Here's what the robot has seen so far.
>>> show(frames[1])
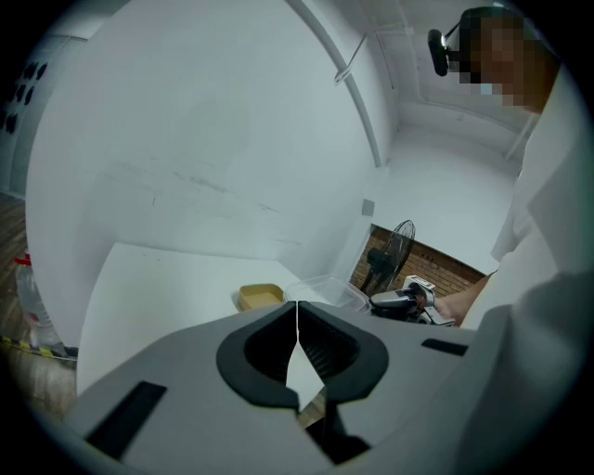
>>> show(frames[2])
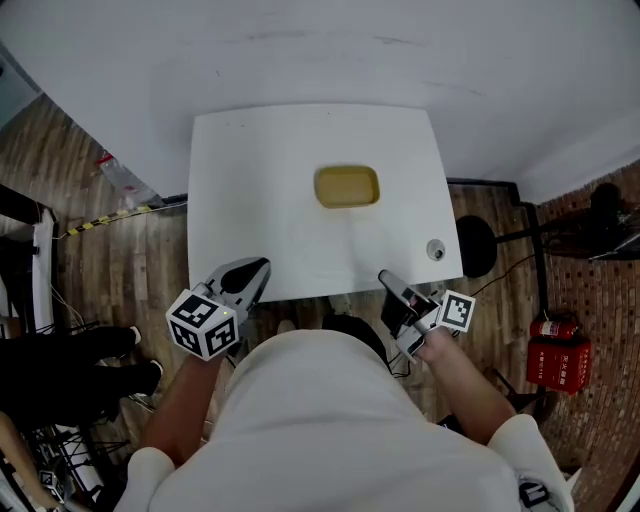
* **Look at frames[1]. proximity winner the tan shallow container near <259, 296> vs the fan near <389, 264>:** The tan shallow container.
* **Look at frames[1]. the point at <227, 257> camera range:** 62 cm.
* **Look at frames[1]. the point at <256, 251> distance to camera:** 74 cm.
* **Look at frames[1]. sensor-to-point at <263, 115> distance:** 47 cm.
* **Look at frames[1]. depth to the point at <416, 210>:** 137 cm.
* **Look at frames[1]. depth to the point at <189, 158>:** 37 cm.
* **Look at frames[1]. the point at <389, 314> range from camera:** 24 cm.
